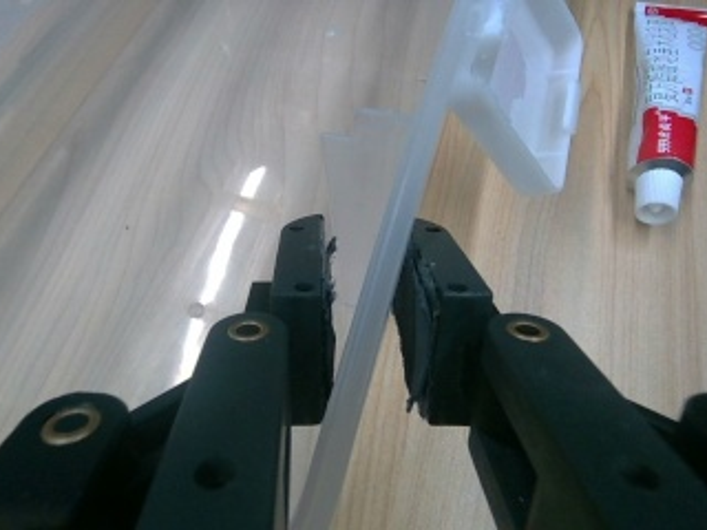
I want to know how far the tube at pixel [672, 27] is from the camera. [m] roughly 0.218 m
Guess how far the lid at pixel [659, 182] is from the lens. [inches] roughly 6.9 in
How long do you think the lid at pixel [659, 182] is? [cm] roughly 2.1 cm
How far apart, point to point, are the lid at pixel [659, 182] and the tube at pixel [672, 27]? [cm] roughly 9.6 cm
